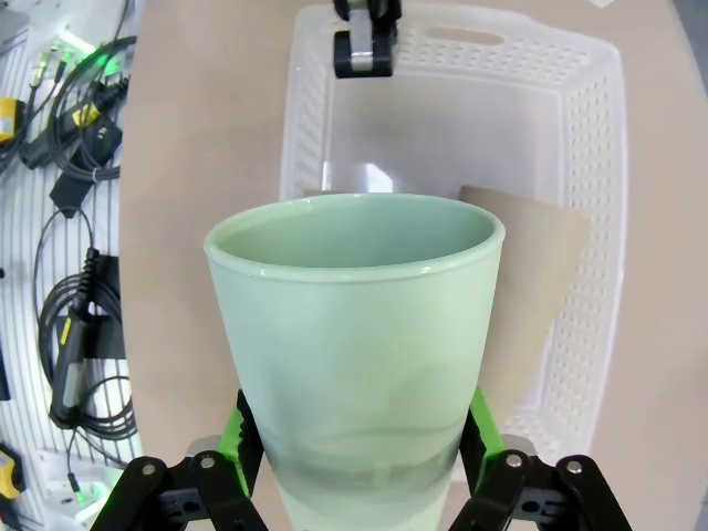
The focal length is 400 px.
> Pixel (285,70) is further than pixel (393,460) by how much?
21.0 cm
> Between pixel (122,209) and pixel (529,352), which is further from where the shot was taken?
pixel (122,209)
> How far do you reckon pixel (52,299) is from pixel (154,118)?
34.2 cm
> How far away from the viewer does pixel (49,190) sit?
47.9 cm
